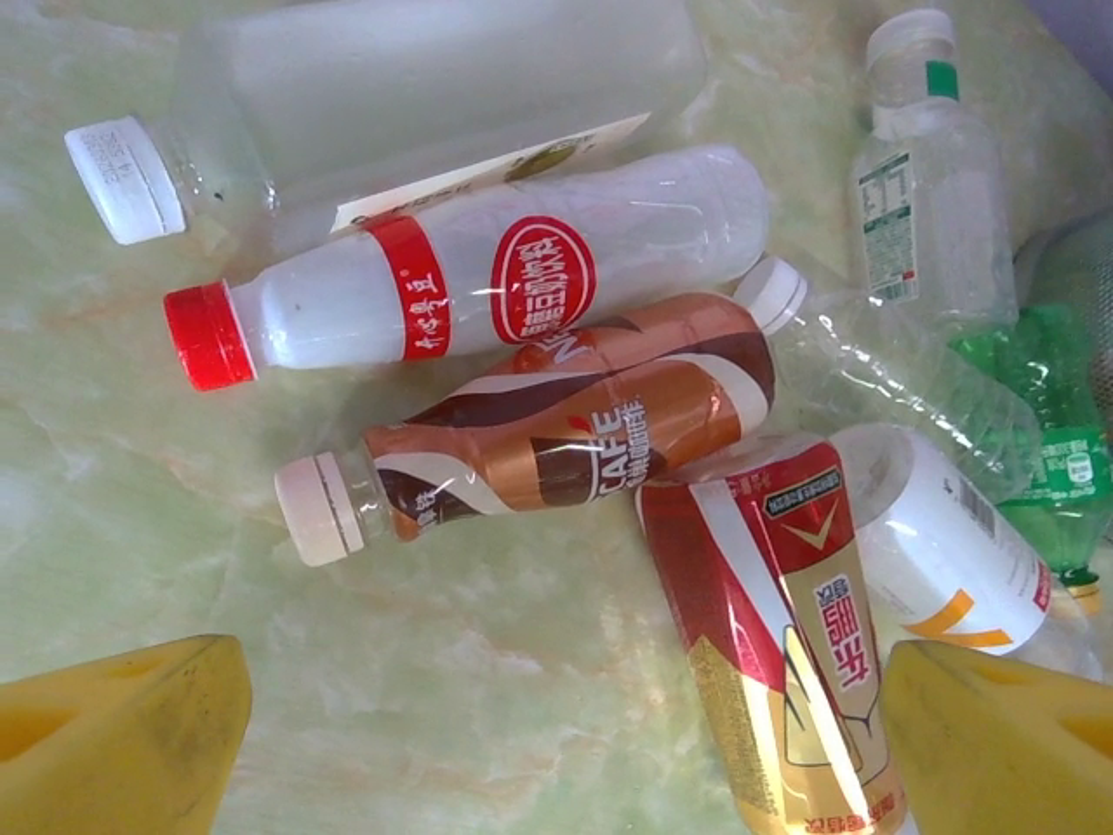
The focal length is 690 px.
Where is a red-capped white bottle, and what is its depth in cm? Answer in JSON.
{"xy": [512, 261], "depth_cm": 20.8}
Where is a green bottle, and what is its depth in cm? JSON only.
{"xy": [1040, 355], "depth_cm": 33.9}
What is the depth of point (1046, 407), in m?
0.334
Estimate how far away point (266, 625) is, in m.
0.211
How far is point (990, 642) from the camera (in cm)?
28.4
